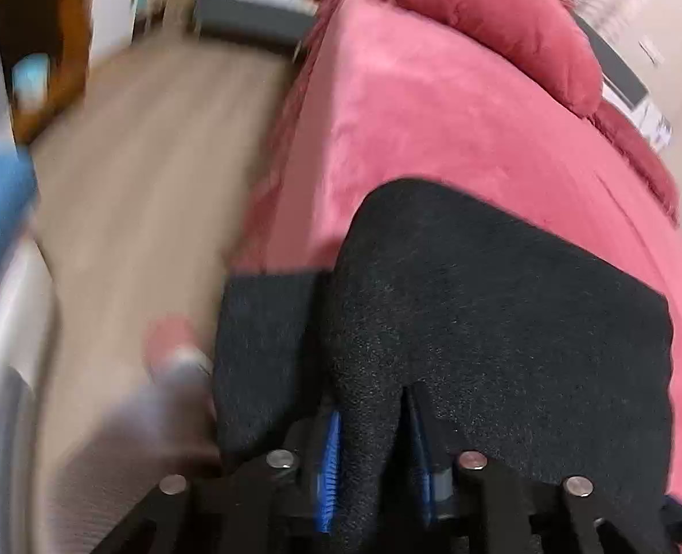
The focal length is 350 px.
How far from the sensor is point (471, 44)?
79.2cm

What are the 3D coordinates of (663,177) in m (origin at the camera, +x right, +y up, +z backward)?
(1.425, 0.481, -1.018)

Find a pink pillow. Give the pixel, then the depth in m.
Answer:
(503, 19), 0.713 m

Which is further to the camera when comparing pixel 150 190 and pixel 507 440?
pixel 150 190

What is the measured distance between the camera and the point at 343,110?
1.202ft

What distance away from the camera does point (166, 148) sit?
0.84 metres

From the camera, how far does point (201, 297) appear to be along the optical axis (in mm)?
675

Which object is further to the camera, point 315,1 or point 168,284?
point 315,1

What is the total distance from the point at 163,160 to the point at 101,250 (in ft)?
1.03

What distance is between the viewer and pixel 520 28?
72.7 centimetres

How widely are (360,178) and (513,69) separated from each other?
91.8 centimetres

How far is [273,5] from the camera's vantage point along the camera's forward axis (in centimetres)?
104.5

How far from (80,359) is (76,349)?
0.02 m

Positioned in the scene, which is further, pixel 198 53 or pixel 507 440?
pixel 198 53

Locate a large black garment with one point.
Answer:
(492, 323)

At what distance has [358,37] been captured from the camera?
52.8 cm

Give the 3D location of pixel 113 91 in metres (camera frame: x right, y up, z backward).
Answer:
(-0.787, 0.633, -0.880)

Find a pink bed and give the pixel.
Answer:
[435, 128]

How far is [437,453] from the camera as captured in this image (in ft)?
0.24

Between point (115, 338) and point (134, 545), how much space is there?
65.1 cm
